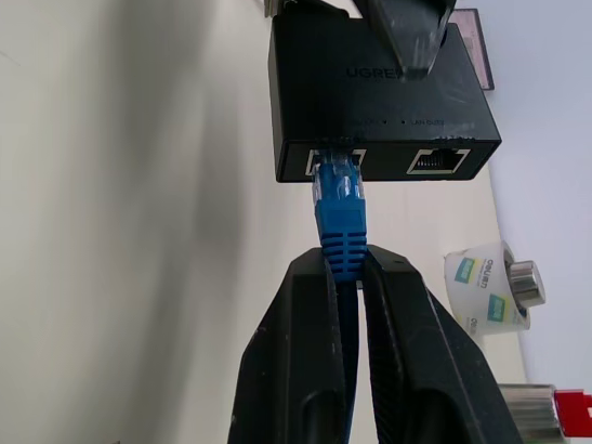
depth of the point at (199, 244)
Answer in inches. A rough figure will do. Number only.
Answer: 7
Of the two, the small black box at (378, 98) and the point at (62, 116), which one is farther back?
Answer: point at (62, 116)
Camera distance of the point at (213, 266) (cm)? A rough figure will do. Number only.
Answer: 18
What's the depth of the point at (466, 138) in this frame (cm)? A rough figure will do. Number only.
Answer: 12
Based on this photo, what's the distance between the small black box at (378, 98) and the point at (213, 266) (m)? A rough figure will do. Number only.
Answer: 0.11
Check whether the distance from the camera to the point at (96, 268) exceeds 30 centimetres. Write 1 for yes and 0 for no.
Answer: 0
